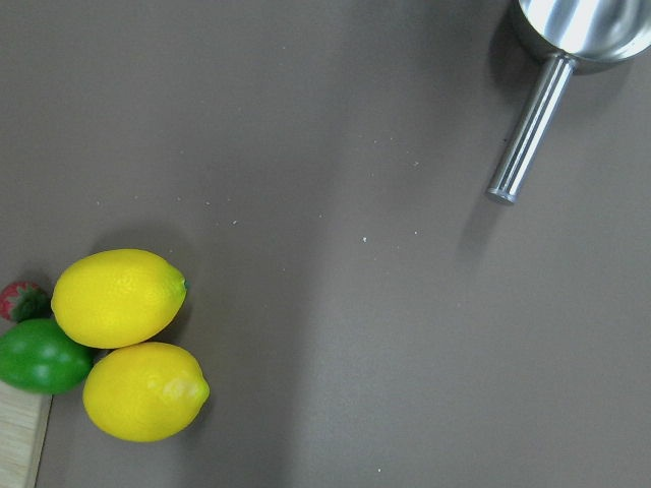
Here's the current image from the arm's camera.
So how far away from us is the point at (590, 245) in this picture? Round it. Answer in a sentence.
Along the camera's viewing axis, the point at (590, 245) is 33 cm out.
Please give distance of the point at (590, 245) from the point at (267, 114). Round it. Answer in a sentence.
The real-world distance between the point at (590, 245) and the point at (267, 114) is approximately 25 cm.
i need the depth for the point at (100, 109)
Round it. Answer in a sentence.
The distance between the lens and the point at (100, 109) is 35 cm.
distance camera the point at (68, 159)
Round it. Answer in a sentence.
The scene depth at the point at (68, 159) is 36 cm.
Would you say the point at (267, 114) sits under 18 cm away from the camera?
No
Is the point at (379, 162) out past 73 cm from the camera?
No
